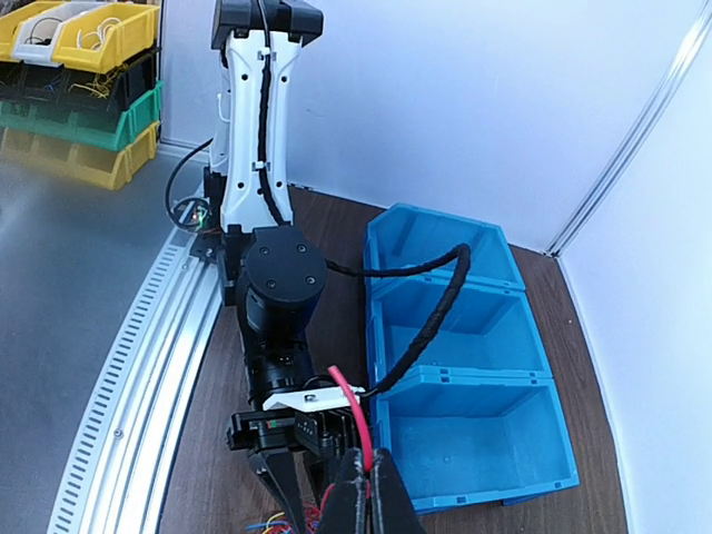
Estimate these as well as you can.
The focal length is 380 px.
<question>How far is the point at (546, 194) from where the picture was taken (inches)? Round it.</question>
<answer>It's roughly 32 inches from the lens.</answer>
<question>Work out how far the point at (636, 255) is from the point at (546, 194). In inches, please. Round it.</question>
<answer>Just about 10 inches.</answer>
<question>How far is the point at (574, 392) from where the picture was taken (inches)? Round it.</question>
<answer>Depth: 23 inches.</answer>
<question>For this image, is the point at (636, 255) less than 19 inches away from the camera? Yes or no?</question>
<answer>No.</answer>
<question>What's the spatial distance between the point at (415, 228) and the point at (39, 158) (inches)? Round it.</question>
<answer>Somewhere around 30 inches.</answer>
<question>distance camera the point at (415, 228)
In inches, please. Round it.</question>
<answer>Around 25 inches.</answer>
<question>From the camera, how far is the point at (119, 207) (inches)? Round it.</question>
<answer>The point at (119, 207) sits about 23 inches away.</answer>
